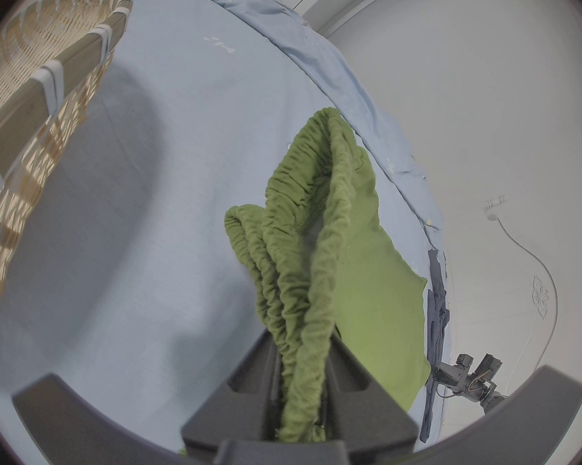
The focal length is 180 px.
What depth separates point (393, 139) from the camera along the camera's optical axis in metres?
0.447

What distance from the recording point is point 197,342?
0.291 ft

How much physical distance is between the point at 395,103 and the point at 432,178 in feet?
2.685

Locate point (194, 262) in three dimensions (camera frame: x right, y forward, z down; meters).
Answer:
(-0.060, 0.102, 0.019)

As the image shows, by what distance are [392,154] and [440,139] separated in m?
1.217

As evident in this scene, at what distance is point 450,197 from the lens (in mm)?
1125

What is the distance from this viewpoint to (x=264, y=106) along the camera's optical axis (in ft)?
0.618

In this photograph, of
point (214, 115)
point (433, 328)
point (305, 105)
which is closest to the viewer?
point (214, 115)

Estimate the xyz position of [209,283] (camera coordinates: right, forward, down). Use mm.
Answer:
(-51, 105, 32)

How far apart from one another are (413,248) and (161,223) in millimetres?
545

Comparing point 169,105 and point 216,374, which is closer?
point 216,374

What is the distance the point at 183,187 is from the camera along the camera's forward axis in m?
0.109

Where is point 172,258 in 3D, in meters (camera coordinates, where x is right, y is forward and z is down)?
(-0.070, 0.094, 0.015)

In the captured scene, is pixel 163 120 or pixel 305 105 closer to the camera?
pixel 163 120

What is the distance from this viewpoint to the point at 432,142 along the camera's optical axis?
113.7 cm

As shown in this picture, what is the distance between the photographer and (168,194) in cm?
10.2

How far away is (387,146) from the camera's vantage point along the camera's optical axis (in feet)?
1.427

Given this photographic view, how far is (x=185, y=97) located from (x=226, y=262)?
0.499 ft

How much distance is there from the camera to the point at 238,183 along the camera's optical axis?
0.139 metres

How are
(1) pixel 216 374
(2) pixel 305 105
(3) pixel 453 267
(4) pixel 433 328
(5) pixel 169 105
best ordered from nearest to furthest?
(1) pixel 216 374 < (5) pixel 169 105 < (2) pixel 305 105 < (4) pixel 433 328 < (3) pixel 453 267

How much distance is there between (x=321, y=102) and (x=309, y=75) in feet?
0.313

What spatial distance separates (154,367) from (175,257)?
0.065m

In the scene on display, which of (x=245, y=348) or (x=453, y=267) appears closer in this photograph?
(x=245, y=348)
